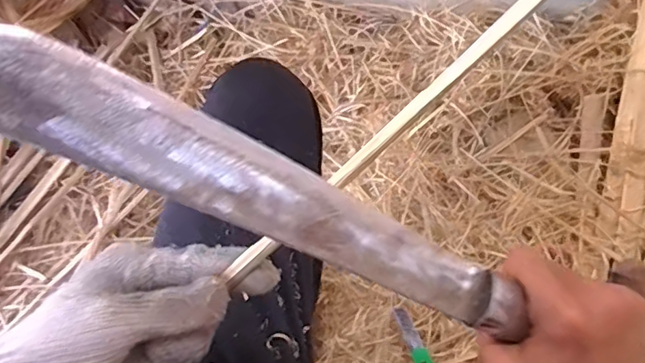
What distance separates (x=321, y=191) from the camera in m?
0.245

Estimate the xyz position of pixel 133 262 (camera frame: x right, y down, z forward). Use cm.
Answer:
(-10.3, 4.5, 30.7)

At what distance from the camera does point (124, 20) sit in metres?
1.116

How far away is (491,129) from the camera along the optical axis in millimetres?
887

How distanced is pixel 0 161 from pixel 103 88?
88.2 centimetres

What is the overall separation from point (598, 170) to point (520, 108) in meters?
0.170

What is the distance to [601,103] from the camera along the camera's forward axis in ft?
2.766

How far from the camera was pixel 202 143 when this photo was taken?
0.223m

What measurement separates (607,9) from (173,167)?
919 mm

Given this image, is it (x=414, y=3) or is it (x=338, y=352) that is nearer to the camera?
(x=338, y=352)

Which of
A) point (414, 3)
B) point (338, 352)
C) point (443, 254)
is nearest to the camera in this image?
point (443, 254)

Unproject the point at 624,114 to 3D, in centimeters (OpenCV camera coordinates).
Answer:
(47.0, -10.5, 80.7)

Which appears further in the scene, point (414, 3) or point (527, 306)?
point (414, 3)

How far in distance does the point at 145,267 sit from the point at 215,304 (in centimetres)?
4.5

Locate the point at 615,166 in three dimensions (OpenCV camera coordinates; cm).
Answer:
(44.0, -2.2, 78.3)

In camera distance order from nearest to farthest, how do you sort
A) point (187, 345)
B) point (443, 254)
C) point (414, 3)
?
1. point (443, 254)
2. point (187, 345)
3. point (414, 3)

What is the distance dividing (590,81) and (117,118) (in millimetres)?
835

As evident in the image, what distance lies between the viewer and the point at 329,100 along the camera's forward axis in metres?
0.953

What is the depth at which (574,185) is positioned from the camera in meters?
0.792

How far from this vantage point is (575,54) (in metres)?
0.865

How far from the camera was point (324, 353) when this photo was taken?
30.67 inches

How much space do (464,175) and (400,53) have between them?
26.3 centimetres

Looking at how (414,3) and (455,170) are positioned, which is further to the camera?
(414,3)
